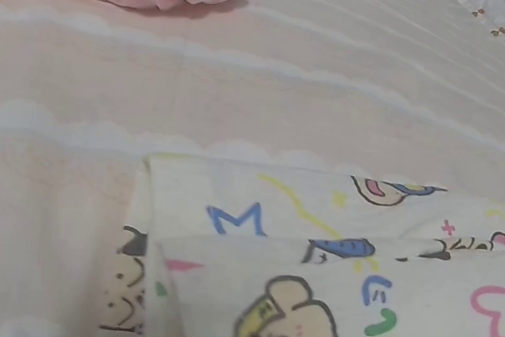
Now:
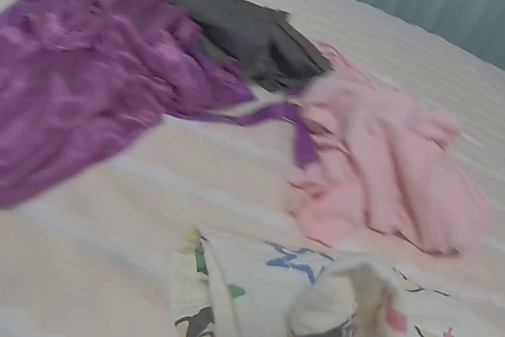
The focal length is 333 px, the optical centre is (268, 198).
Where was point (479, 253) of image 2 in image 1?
[246, 20]
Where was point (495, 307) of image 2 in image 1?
[260, 72]
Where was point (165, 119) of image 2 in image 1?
out of view
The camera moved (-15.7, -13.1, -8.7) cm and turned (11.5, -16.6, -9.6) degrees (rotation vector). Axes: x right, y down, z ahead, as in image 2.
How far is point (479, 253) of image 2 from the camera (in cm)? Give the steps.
In image 1: (246, 20)
Lens distortion: too large to triangulate
Depth by eye: about 30.9 cm
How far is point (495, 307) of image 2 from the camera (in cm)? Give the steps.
In image 1: (260, 72)
Lens distortion: too large to triangulate
Depth by eye: about 26.6 cm
